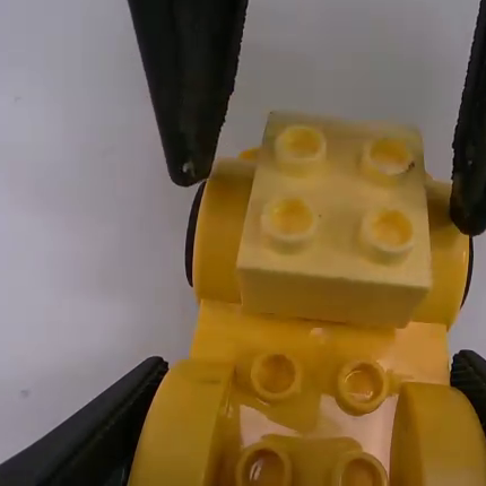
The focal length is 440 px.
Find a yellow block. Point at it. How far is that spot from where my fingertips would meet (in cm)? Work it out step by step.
Where the fingertips would meet: at (309, 379), depth ~ 9.5 cm
Yellow block: at (336, 242), depth ~ 7.6 cm
Ahead = object depth - fingertip depth = 7.6 - 9.5 = -1.9 cm
Right of the fingertips ~ 0.5 cm
Down from the fingertips ~ -3.0 cm
Straight-line distance = sqrt(ahead**2 + right**2 + down**2) = sqrt((-1.9)**2 + 0.5**2 + (-3.0)**2) = 3.6 cm
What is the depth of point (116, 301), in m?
0.107
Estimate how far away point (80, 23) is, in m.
0.153
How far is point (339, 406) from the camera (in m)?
0.083
